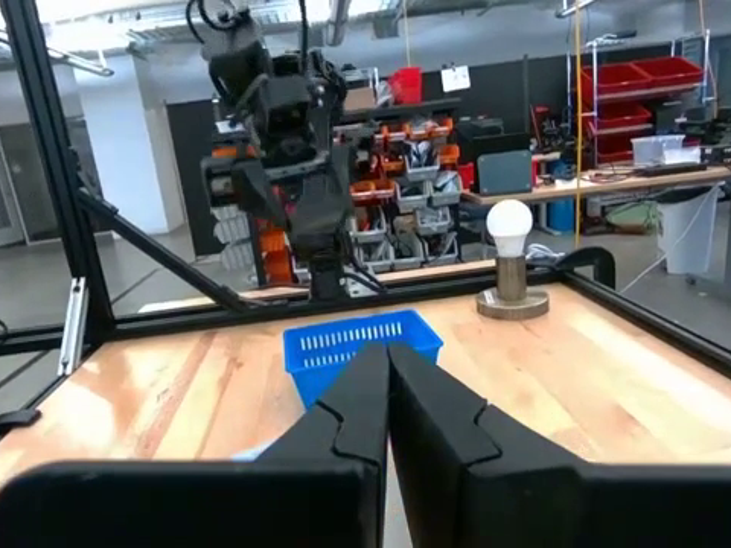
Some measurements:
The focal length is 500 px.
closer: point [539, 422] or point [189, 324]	point [539, 422]
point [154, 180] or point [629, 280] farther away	point [154, 180]
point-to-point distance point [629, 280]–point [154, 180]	4.19 meters
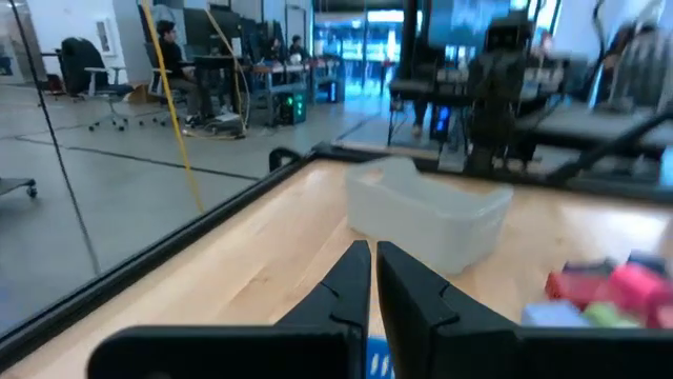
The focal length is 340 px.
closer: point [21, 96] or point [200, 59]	point [200, 59]
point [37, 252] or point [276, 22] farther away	point [276, 22]
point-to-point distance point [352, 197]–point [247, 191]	0.20 meters
